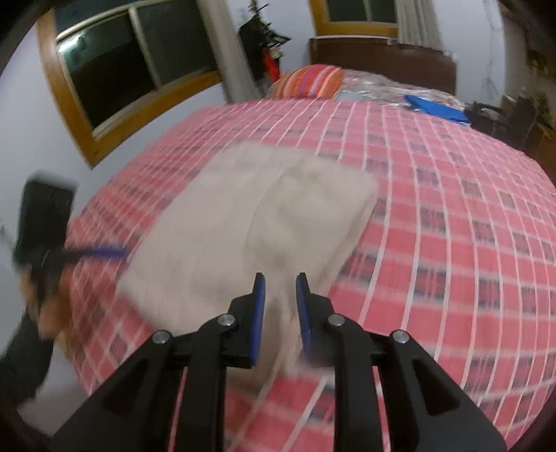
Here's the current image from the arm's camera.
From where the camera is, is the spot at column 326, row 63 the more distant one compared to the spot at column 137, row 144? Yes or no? Yes.
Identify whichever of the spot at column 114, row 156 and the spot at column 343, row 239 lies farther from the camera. The spot at column 114, row 156.
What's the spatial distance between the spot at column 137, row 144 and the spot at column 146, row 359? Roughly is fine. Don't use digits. One hundred sixty centimetres.
